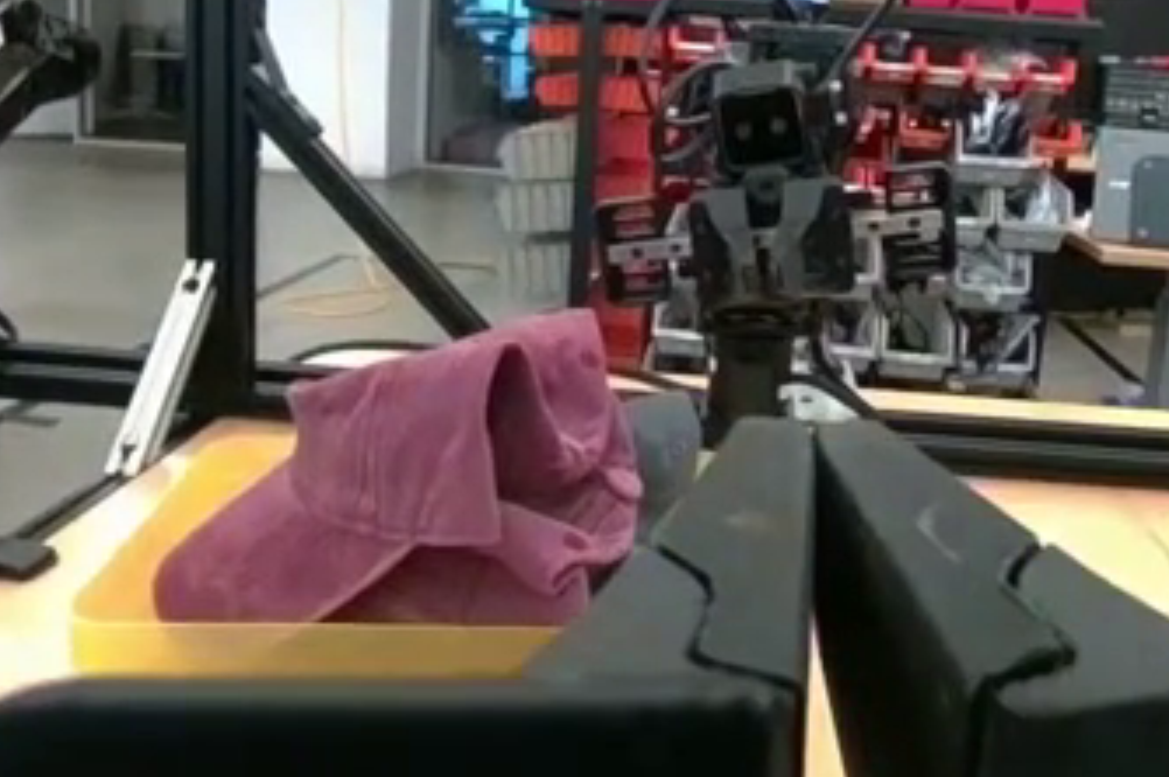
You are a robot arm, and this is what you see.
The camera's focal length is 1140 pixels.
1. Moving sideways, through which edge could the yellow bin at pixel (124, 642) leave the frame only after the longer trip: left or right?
Right.
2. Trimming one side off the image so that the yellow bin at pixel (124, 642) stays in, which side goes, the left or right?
Right.
